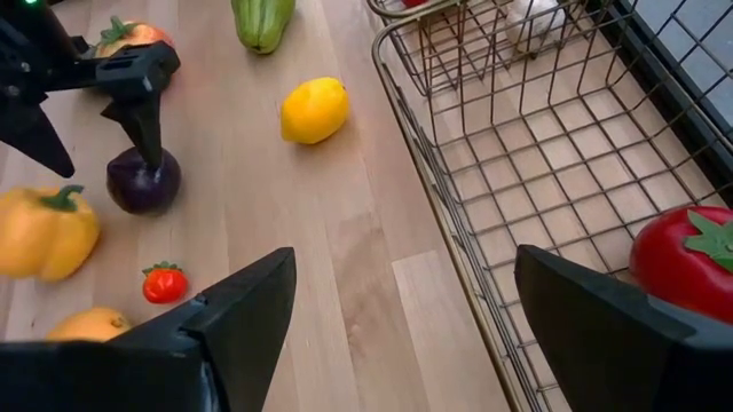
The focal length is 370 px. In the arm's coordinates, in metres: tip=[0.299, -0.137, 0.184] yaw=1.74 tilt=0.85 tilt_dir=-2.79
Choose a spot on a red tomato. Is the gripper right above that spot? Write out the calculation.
Red tomato: at (687, 263)
Spot straight below the gripper: (432, 346)
Error right in the picture ≈ 0.152 m
Error up in the picture ≈ 0.035 m
Picture right, in the arm's axes = (cos(yaw), sin(yaw)) = (cos(1.74), sin(1.74)) = (-0.168, 0.986)
Picture up, in the arm's axes = (-sin(yaw), cos(yaw)) = (-0.986, -0.168)
Move = error right * picture right + error up * picture up = 0.152 * (-0.168, 0.986) + 0.035 * (-0.986, -0.168) = (-0.060, 0.144) m
Goal = tip + move = (0.299, -0.137) + (-0.060, 0.144) = (0.239, 0.007) m
Distance to move = sqrt((-0.060)^2 + 0.144^2) = 0.156 m
Lined up (within 0.02 m)? 0.156 >= 0.02, so no
